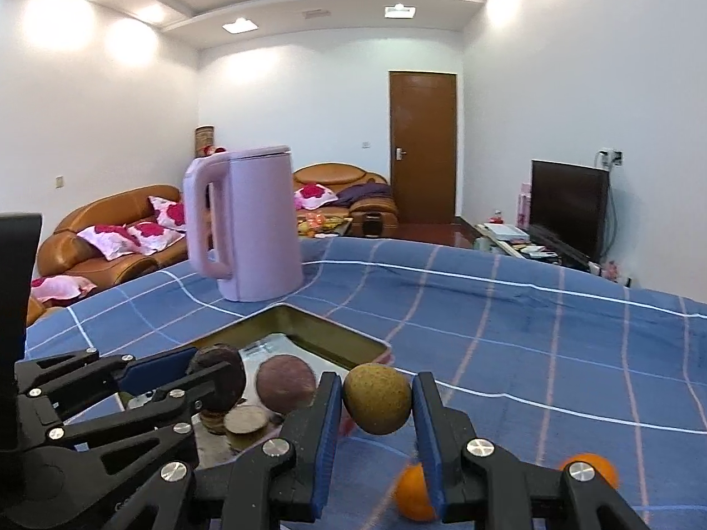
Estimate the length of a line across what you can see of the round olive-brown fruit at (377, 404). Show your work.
Actual size ~ 2.6 cm
Edges: (377, 363), (377, 435)
Size in pixels = 435 - 363 = 72 px
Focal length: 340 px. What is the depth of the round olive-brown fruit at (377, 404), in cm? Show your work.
Distance from the camera = focal length * actual size / size in pixels = 340 * 2.6 / 72 = 12.3 cm
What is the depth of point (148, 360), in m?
0.154
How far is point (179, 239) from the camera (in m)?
2.441
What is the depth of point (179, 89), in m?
3.258
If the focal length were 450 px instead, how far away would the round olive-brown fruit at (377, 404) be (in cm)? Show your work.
Distance from the camera = focal length * actual size / size in pixels = 450 * 2.6 / 72 = 16.2 cm
